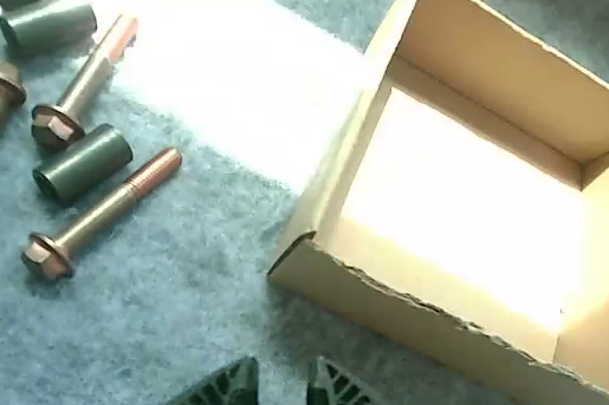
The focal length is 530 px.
**how long the sleeve seen at 85,164 is, in millimetres?**
37

**Quick check: how far is the sleeve seen at 85,164 from the bolt seen at 99,215, in millimetres?**
19

